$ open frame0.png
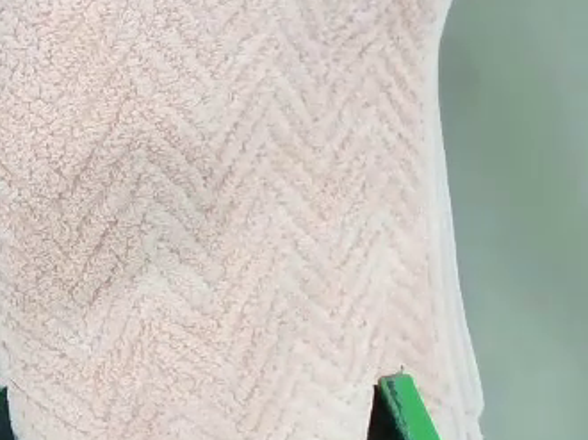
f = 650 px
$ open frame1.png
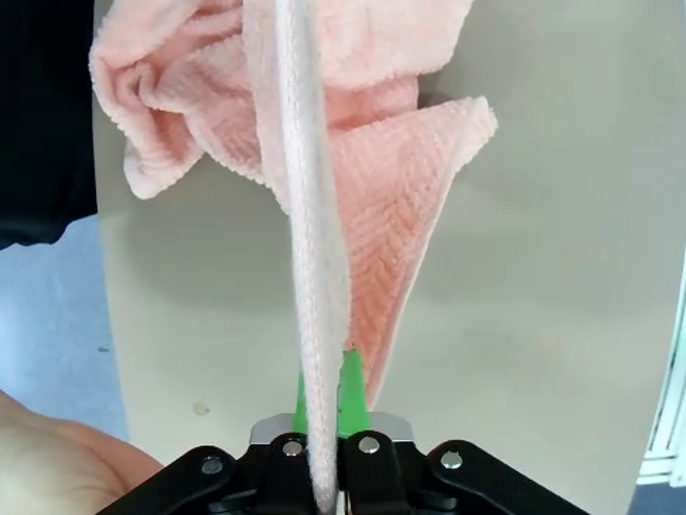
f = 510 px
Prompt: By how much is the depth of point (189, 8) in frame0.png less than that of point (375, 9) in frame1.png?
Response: 16 centimetres

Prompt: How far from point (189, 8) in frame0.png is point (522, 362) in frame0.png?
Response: Approximately 30 centimetres

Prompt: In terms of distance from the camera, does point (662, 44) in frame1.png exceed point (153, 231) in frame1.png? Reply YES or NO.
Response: NO

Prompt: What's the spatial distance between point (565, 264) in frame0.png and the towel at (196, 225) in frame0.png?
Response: Approximately 28 centimetres

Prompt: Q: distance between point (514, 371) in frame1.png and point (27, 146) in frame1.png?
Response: Approximately 53 centimetres

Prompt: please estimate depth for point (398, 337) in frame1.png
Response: Approximately 49 centimetres

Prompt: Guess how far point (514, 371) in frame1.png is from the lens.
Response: Approximately 48 centimetres

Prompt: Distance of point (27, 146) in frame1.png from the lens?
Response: Approximately 43 centimetres

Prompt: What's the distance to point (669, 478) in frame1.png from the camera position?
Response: Approximately 62 centimetres

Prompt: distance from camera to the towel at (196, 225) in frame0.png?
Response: Approximately 23 centimetres

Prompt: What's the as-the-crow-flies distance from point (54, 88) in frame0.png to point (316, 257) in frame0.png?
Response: Approximately 12 centimetres

